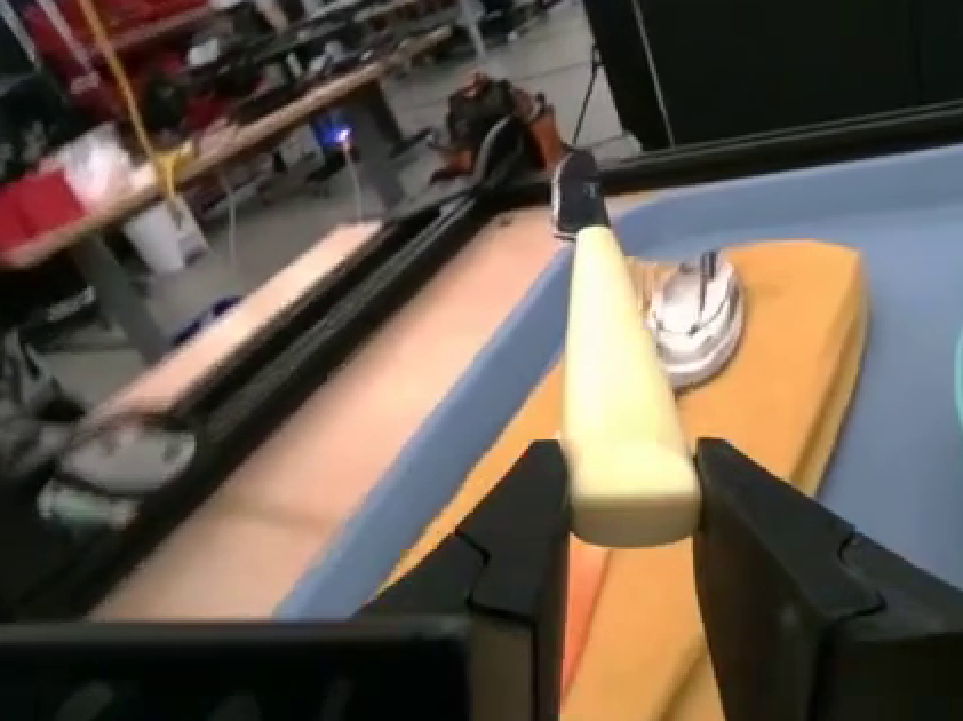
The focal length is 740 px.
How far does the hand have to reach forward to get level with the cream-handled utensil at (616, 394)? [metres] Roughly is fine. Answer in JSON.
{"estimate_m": 0.01}

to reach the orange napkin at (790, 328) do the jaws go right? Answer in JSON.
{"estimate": true}

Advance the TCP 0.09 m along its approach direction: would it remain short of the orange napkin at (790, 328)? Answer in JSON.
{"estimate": true}

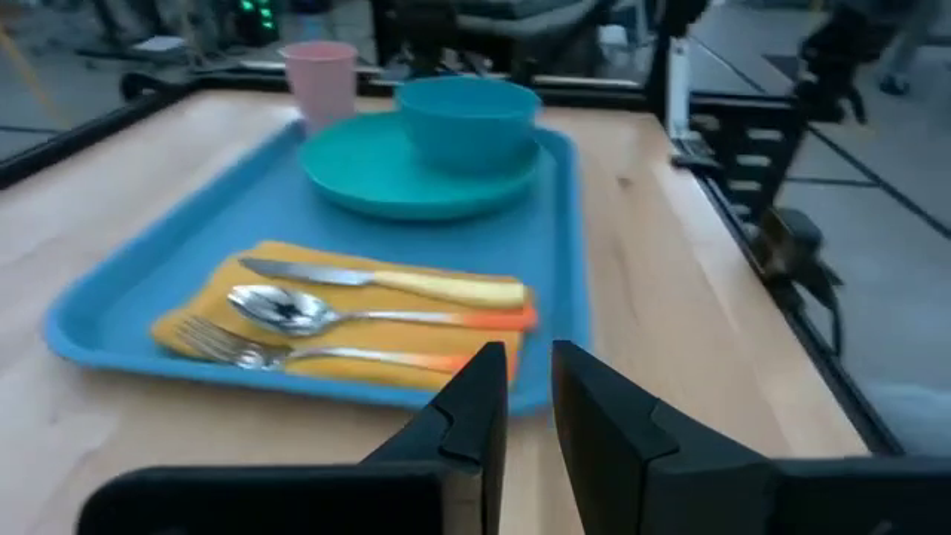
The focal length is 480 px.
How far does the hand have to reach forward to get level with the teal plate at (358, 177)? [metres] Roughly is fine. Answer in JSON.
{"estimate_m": 0.41}

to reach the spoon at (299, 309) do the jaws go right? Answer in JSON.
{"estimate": false}

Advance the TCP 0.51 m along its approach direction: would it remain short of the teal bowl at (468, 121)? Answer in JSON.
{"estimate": false}

